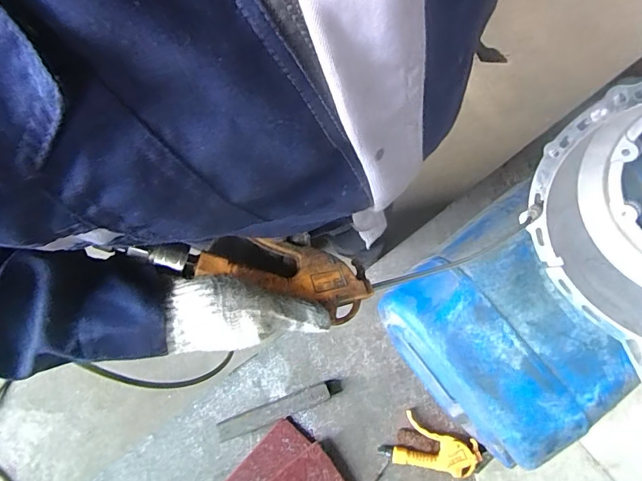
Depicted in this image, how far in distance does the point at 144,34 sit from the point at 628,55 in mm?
1705

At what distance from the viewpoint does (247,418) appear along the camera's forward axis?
0.733 metres

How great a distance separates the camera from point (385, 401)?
0.761 meters

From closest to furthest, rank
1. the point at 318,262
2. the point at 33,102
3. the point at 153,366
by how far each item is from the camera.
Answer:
the point at 33,102, the point at 318,262, the point at 153,366

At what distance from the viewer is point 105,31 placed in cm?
11.9

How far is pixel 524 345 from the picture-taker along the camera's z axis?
54.2cm

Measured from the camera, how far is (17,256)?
0.253m

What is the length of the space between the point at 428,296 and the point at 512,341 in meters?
0.111

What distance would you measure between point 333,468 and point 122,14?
2.430 ft

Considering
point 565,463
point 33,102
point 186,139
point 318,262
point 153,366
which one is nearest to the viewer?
point 33,102

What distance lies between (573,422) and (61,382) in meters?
1.250

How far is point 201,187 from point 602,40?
5.485 ft

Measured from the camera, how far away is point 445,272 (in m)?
0.575

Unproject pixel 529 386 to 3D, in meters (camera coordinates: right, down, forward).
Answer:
(0.249, 0.174, 0.530)

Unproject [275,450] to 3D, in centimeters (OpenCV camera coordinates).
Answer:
(-7.5, 34.6, 73.3)

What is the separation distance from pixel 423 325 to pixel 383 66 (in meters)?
0.443

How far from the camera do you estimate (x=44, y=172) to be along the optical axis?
143 millimetres

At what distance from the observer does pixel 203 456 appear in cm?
74.6

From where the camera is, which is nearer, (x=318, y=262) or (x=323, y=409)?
(x=318, y=262)

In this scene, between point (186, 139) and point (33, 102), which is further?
point (186, 139)

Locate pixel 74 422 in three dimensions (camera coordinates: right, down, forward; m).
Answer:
(-0.668, 0.495, 1.209)

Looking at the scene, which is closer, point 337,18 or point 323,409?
point 337,18

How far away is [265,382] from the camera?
0.770 metres
